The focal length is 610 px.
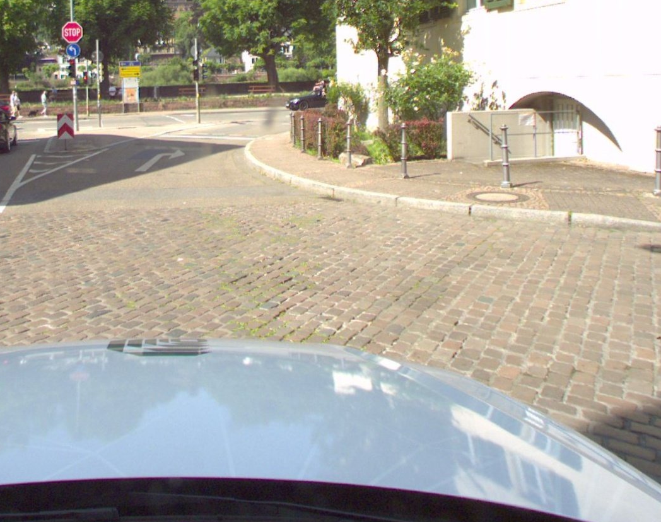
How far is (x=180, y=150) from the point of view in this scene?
17.2 metres

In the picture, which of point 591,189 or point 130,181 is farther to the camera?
point 130,181

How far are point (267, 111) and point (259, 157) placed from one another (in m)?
24.0

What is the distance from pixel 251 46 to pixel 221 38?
5.54 m

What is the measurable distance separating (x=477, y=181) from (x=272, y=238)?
4403 mm

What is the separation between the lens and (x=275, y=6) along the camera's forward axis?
45.6 meters

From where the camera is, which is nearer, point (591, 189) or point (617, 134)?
point (591, 189)

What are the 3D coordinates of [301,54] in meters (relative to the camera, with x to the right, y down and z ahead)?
(-2.03, -15.44, 47.01)

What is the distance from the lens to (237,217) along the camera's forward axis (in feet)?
26.2

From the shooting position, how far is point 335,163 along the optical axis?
41.6ft

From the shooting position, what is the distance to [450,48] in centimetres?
1504

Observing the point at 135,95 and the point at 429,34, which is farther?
the point at 135,95

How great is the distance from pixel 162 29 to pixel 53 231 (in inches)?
1666

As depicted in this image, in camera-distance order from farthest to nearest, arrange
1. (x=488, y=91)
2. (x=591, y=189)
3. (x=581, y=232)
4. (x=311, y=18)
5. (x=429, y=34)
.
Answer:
(x=311, y=18) > (x=429, y=34) > (x=488, y=91) > (x=591, y=189) > (x=581, y=232)

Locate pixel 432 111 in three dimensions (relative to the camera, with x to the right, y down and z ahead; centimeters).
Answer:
(200, -300, 1326)

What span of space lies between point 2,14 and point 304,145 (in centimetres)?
3219

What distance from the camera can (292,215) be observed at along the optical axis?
828 cm

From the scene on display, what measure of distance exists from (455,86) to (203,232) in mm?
7890

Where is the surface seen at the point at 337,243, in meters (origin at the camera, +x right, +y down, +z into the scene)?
(0.02, -0.18, 6.82)

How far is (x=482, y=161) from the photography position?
12234mm

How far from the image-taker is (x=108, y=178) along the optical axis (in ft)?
38.5

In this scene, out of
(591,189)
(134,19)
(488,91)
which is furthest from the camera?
(134,19)

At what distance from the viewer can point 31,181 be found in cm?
1105
